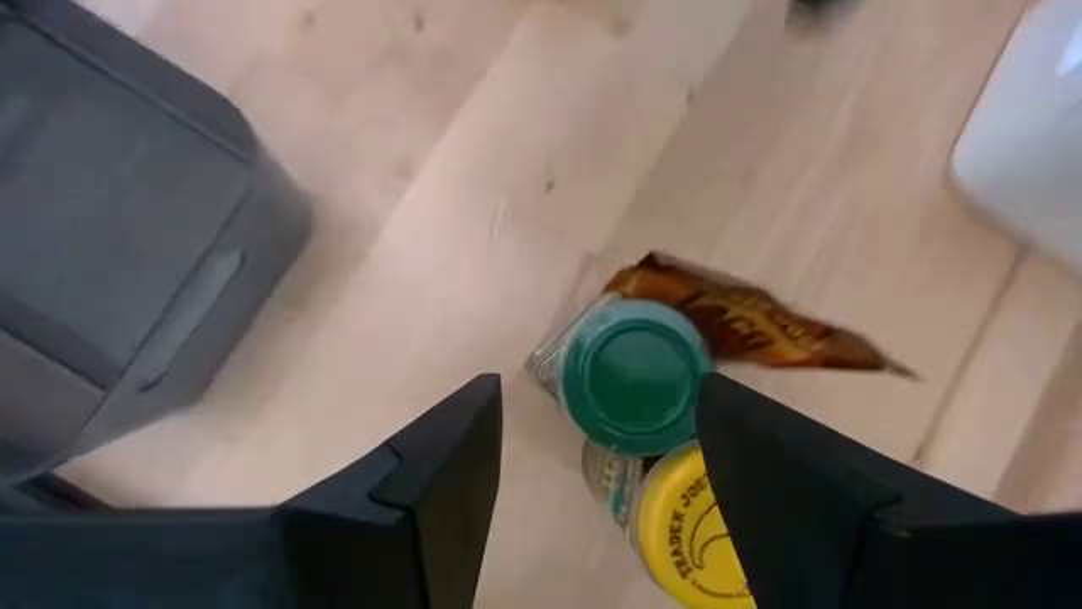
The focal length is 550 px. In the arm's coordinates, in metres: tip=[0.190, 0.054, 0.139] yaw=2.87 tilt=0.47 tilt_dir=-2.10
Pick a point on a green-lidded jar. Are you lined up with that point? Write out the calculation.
Green-lidded jar: pixel (629, 381)
Where the gripper would land: (562, 395)
Error right in the picture ≈ 0.019 m
Error up in the picture ≈ 0.004 m
Picture right, in the arm's axes = (cos(yaw), sin(yaw)) = (cos(2.87), sin(2.87)) = (-0.963, 0.268)
Picture up, in the arm's axes = (-sin(yaw), cos(yaw)) = (-0.268, -0.963)
Move = error right · picture right + error up · picture up = 0.019 · (-0.963, 0.268) + 0.004 · (-0.268, -0.963) = (-0.019, 0.001) m
Target = tip + move = (0.190, 0.054) + (-0.019, 0.001) = (0.171, 0.055) m
Distance to move = √((-0.019)² + 0.001²) = 0.019 m
Lined up (within 0.02 m)? 0.019 < 0.02, so yes
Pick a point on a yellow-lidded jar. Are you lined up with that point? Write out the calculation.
Yellow-lidded jar: pixel (694, 528)
Where the gripper would land: (562, 395)
Error right in the picture ≈ 0.035 m
Error up in the picture ≈ -0.037 m
Picture right, in the arm's axes = (cos(yaw), sin(yaw)) = (cos(2.87), sin(2.87)) = (-0.963, 0.268)
Picture up, in the arm's axes = (-sin(yaw), cos(yaw)) = (-0.268, -0.963)
Move = error right · picture right + error up · picture up = 0.035 · (-0.963, 0.268) + (-0.037) · (-0.268, -0.963) = (-0.024, 0.045) m
Target = tip + move = (0.190, 0.054) + (-0.024, 0.045) = (0.166, 0.099) m
Distance to move = √((-0.024)² + 0.045²) = 0.051 m
Lined up (within 0.02 m)? 0.051 ≥ 0.02, so no
